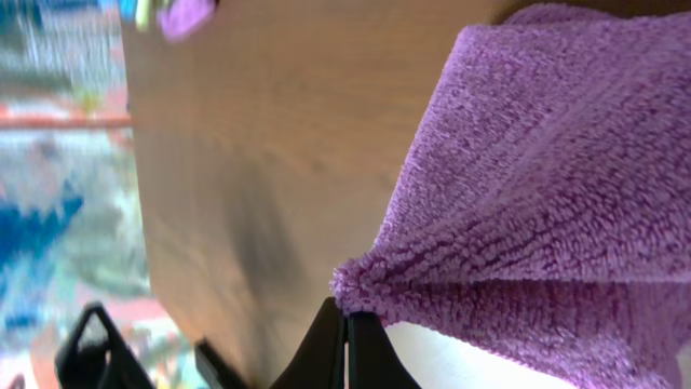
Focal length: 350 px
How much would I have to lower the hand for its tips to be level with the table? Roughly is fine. 154 millimeters
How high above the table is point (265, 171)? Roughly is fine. 0 millimeters
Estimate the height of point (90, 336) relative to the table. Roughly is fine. 180 millimeters
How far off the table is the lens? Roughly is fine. 213 millimeters
